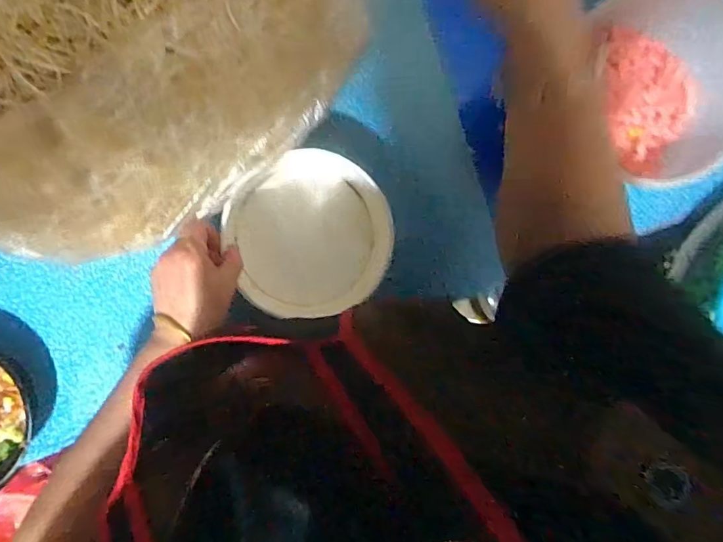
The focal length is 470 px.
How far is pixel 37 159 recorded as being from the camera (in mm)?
336

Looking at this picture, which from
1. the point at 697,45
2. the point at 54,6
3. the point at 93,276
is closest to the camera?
the point at 54,6

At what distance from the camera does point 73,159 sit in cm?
34.6

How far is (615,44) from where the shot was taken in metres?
0.45

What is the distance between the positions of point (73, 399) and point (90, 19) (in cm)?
37.8

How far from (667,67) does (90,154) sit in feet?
1.65

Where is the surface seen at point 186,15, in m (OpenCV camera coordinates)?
(-0.128, -0.186, 0.333)

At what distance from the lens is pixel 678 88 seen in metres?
0.45

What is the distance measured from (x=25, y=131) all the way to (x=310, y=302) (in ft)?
0.93

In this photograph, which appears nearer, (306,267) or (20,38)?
(20,38)

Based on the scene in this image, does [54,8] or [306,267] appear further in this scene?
[306,267]

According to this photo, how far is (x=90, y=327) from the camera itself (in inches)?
19.10

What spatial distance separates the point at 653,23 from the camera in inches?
17.73

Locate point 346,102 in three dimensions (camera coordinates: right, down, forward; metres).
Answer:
(-0.018, -0.180, 0.504)

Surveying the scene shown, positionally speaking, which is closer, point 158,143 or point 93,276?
point 158,143

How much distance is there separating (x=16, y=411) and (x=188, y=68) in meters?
0.40

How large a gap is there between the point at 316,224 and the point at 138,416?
0.27 meters

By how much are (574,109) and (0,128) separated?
15.67 inches

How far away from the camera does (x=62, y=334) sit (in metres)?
0.48

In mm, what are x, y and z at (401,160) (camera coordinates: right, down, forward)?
(41, -119, 513)

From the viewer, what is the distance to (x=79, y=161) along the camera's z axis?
13.66 inches

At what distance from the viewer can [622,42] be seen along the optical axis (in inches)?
17.80

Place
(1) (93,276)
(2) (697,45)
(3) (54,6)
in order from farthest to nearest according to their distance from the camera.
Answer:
1. (1) (93,276)
2. (2) (697,45)
3. (3) (54,6)
